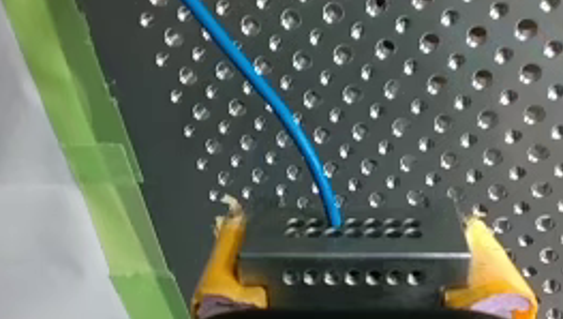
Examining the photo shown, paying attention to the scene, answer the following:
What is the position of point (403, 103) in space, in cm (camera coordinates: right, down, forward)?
(5.6, -2.6, 29.5)

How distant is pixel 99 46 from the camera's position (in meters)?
0.327

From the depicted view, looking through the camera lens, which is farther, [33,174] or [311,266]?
[33,174]

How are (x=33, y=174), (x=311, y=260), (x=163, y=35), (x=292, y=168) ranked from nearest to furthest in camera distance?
(x=311, y=260) → (x=163, y=35) → (x=292, y=168) → (x=33, y=174)

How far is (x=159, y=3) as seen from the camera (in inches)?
12.10

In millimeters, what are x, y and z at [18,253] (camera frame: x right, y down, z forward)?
(-169, 61, 437)

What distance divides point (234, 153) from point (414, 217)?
225mm

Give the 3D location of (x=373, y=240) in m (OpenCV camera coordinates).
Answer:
(0.016, 0.014, 0.112)

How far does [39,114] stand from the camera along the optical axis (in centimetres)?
36.5

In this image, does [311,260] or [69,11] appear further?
[69,11]

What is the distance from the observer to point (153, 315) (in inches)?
16.70

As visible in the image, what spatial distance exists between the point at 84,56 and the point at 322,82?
12.2cm

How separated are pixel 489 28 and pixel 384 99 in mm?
57

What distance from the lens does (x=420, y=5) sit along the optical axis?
0.271 metres

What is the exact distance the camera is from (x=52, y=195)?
39.6cm

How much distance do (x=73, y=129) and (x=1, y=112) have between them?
1.81 inches

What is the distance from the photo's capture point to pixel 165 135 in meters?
0.345

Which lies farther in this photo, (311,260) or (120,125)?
(120,125)

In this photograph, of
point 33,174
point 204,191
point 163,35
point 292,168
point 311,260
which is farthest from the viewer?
point 33,174

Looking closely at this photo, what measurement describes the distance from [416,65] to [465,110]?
31 millimetres

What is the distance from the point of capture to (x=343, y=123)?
1.013ft

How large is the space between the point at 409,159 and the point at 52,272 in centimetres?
25.4

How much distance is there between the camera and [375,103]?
300mm
